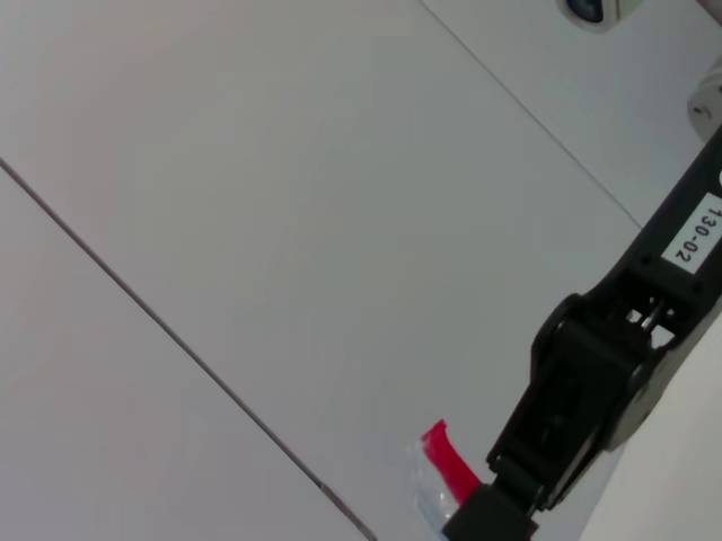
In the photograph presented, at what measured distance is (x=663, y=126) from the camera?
64.7 centimetres

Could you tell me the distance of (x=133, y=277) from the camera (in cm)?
40.4

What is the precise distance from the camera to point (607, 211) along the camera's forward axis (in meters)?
0.579

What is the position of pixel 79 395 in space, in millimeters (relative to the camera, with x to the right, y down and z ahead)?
(-146, 65, 371)

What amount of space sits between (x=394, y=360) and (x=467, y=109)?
0.226 m

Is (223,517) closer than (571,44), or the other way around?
(223,517)

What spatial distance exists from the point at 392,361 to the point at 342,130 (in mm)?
173

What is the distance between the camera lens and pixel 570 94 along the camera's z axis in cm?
61.4

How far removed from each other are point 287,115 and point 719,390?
0.380 metres

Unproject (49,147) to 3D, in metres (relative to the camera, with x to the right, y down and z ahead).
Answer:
(-0.180, -0.075, 0.412)

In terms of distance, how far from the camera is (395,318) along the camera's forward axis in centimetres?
46.5

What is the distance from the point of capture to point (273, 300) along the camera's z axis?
0.434 meters

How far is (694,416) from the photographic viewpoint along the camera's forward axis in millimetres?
514

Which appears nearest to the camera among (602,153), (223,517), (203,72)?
(223,517)

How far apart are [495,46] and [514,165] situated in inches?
4.56

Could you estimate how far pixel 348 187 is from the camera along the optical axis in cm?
48.6

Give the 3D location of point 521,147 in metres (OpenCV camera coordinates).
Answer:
(0.138, -0.104, 0.567)

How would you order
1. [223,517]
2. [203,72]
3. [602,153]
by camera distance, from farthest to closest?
[602,153]
[203,72]
[223,517]

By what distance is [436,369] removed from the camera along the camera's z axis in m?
0.464

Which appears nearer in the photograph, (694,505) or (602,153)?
(694,505)

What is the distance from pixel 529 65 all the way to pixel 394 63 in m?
0.138

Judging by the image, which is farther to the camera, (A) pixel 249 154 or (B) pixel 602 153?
(B) pixel 602 153

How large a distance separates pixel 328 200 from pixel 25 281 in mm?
197
